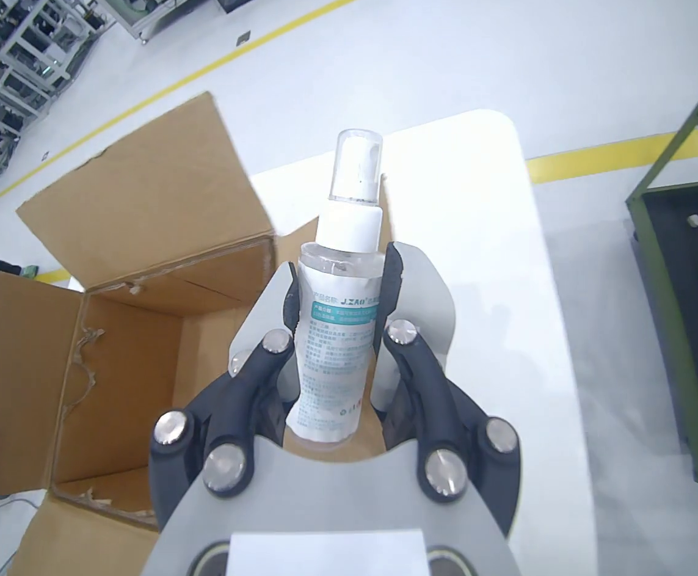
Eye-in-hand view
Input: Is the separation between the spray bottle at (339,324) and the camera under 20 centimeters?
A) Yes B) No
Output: A
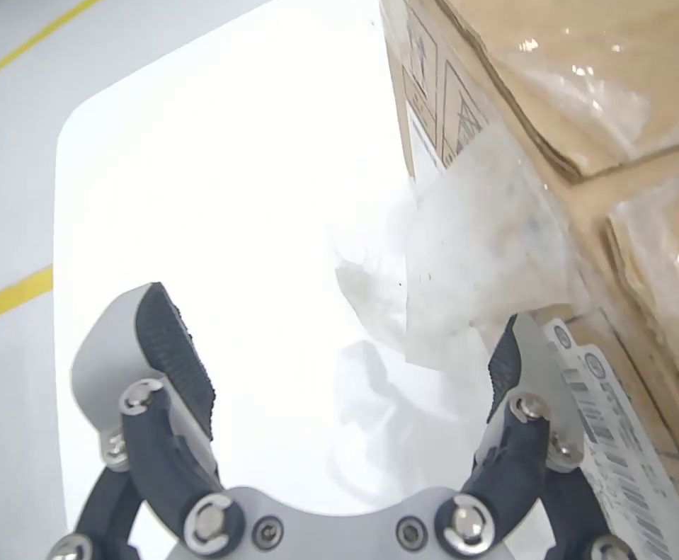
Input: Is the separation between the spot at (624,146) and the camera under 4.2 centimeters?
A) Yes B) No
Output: B
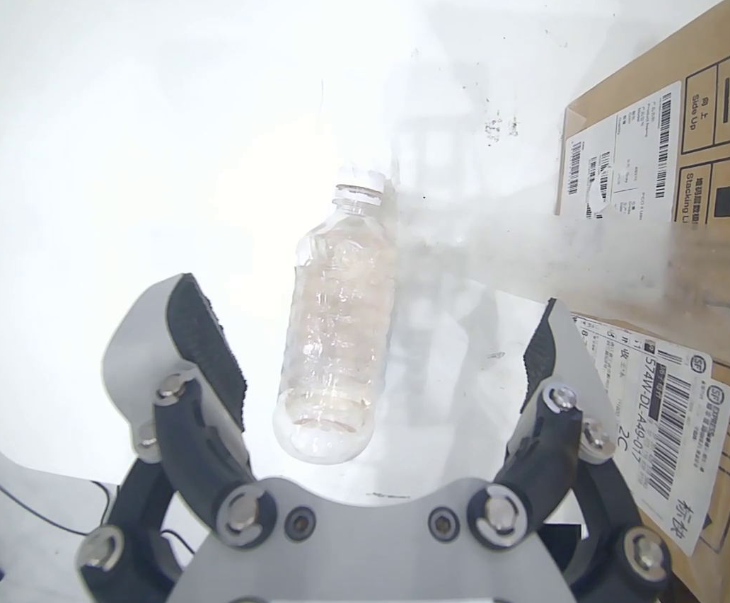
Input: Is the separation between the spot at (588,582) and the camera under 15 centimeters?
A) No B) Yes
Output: B
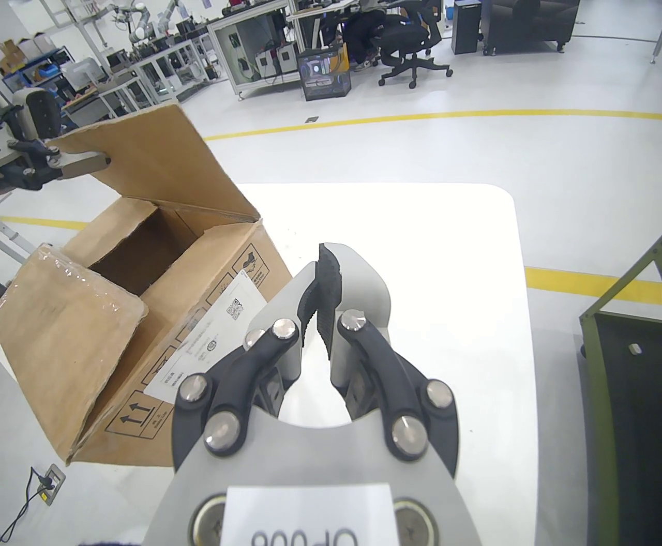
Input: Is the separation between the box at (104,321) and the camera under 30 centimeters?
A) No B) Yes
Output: B
